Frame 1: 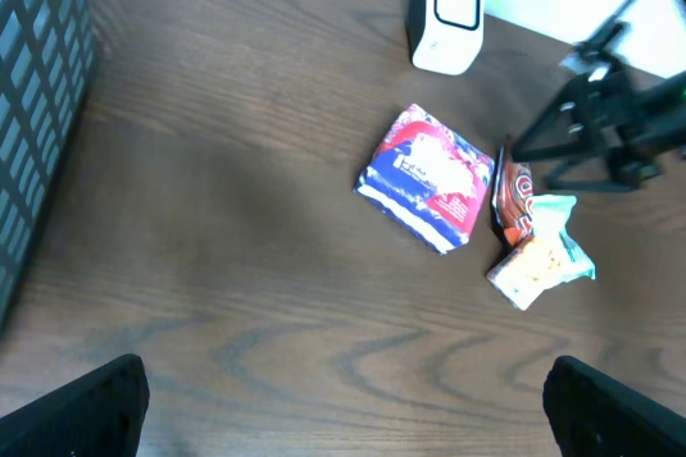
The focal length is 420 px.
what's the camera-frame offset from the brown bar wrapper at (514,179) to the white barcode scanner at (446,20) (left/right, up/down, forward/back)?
Left: 82 millimetres, then up: 206 millimetres, then forward: 11 millimetres.

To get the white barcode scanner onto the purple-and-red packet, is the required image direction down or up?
Down.

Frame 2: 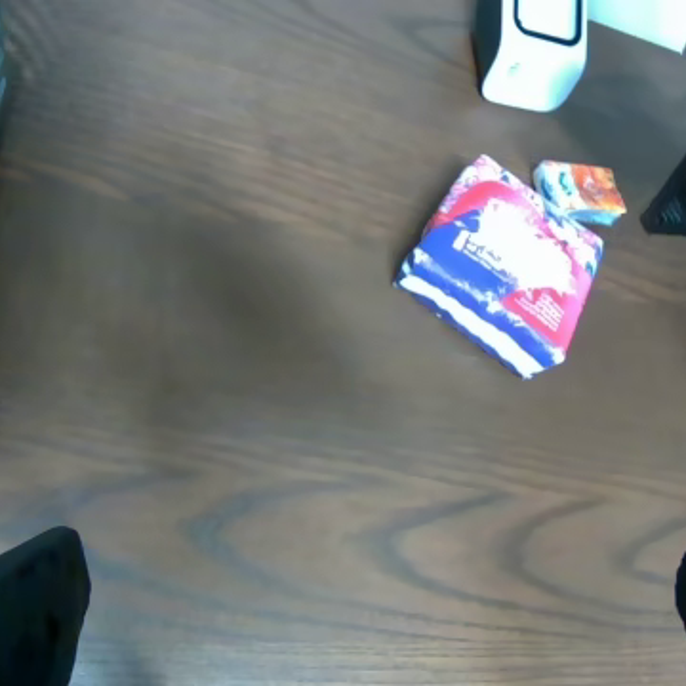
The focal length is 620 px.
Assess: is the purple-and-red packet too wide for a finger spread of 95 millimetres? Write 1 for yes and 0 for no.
1

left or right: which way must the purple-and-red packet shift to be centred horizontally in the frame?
Left.

